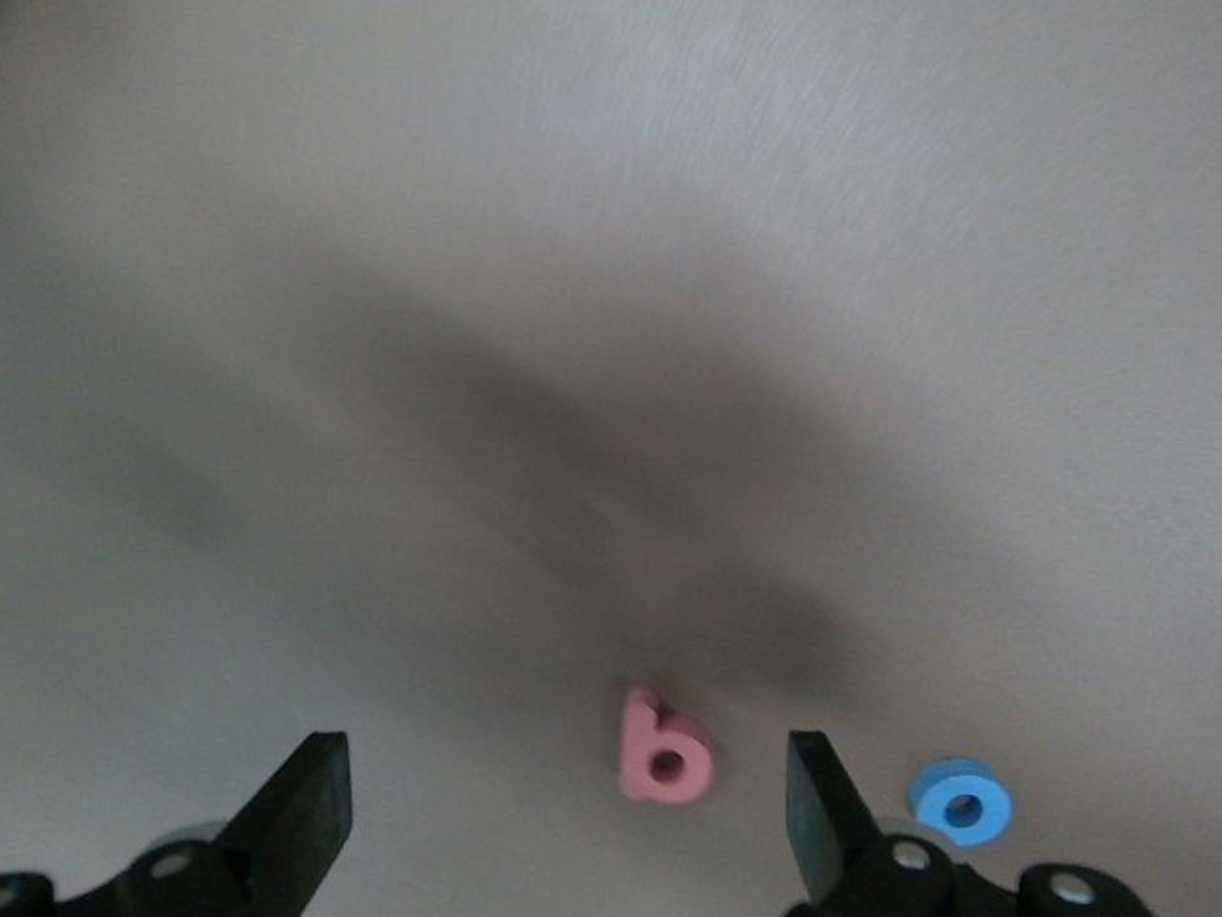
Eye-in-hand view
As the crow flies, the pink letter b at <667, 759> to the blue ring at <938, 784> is 0.07 m.
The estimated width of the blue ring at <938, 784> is 0.03 m.
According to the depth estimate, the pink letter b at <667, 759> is 0.21 m from the camera.
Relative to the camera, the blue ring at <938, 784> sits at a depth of 0.20 m.
